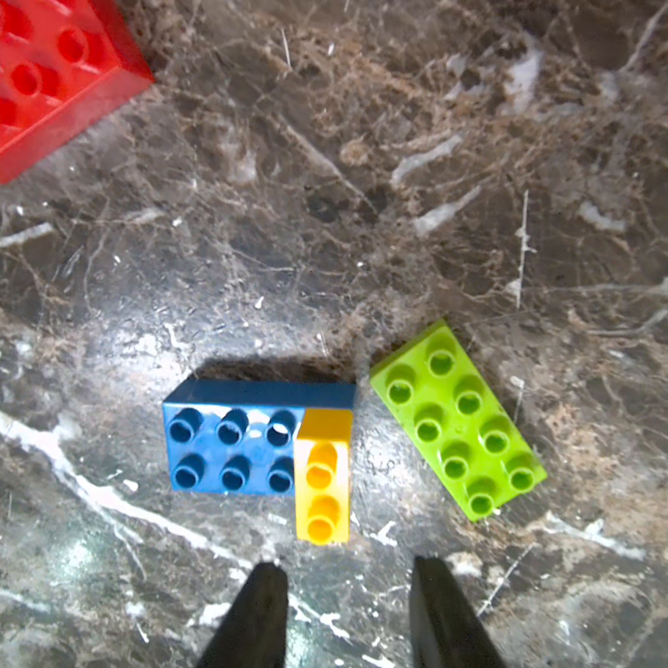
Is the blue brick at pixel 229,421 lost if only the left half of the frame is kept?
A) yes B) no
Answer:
B)
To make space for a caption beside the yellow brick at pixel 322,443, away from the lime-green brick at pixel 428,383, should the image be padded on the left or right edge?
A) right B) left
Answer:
B)
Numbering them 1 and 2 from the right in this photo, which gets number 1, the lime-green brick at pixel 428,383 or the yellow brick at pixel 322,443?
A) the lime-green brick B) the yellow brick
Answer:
A)
